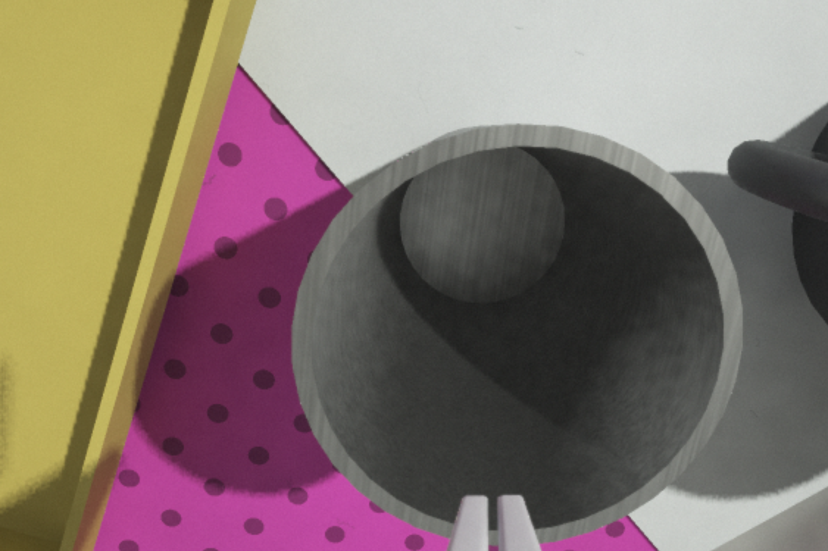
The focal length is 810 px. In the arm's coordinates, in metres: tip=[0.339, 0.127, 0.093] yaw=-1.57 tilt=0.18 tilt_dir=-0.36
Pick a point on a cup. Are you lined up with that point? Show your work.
Cup: pixel (518, 331)
Spot straight below the gripper: (452, 214)
Offset right in the image ≈ 0.014 m
Offset up in the image ≈ -0.026 m
Image right, in the arm's axes = (cos(yaw), sin(yaw)) = (cos(-1.57), sin(-1.57)) = (0.001, -1.000)
Image up, in the arm's axes = (-sin(yaw), cos(yaw)) = (1.000, 0.001)
Move = offset right × image right + offset up × image up = 0.014 × (0.001, -1.000) + (-0.026) × (1.000, 0.001) = (-0.026, -0.014) m
New position = tip + move = (0.339, 0.127) + (-0.026, -0.014) = (0.313, 0.113) m
Length of the move = √((-0.026)² + (-0.014)²) = 0.030 m
Lined up (within 0.02 m)? 0.030 ≥ 0.02, so no
